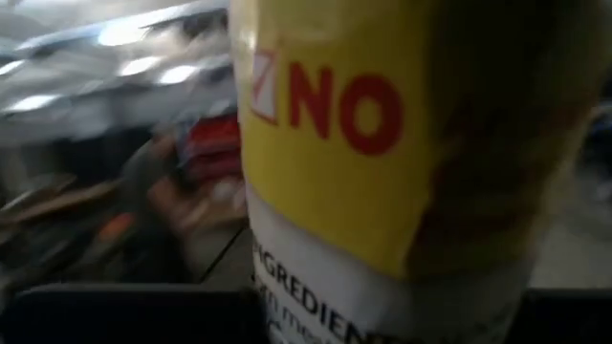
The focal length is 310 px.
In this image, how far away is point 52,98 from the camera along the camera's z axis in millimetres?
2127

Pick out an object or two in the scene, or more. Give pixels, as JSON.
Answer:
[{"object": "box", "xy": [383, 163]}]

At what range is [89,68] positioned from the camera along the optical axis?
2115 mm

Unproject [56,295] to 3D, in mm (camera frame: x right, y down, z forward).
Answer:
(-28, 14, 35)

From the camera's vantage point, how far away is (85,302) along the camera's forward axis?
36mm

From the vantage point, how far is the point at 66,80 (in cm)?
211.8

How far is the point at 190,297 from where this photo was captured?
3.4cm

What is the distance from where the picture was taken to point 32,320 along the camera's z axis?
0.035 meters

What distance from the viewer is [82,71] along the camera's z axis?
6.946 ft

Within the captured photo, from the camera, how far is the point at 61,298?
36 mm
